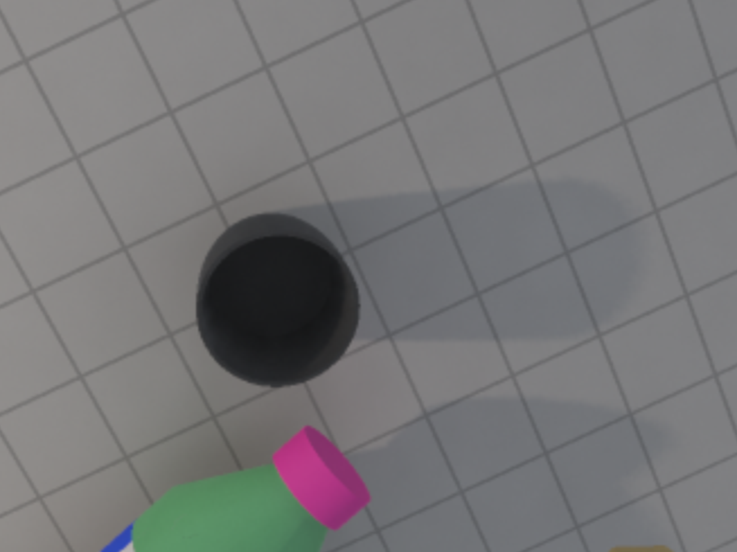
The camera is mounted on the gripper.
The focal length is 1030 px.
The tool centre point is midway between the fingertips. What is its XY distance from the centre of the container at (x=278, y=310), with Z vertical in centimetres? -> 2.5 centimeters.
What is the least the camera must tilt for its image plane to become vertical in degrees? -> 71 deg.
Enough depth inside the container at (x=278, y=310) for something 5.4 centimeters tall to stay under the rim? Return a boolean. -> False
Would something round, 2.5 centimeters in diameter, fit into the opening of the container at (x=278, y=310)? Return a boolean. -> True
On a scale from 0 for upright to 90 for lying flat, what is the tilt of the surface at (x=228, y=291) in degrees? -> 90 deg.
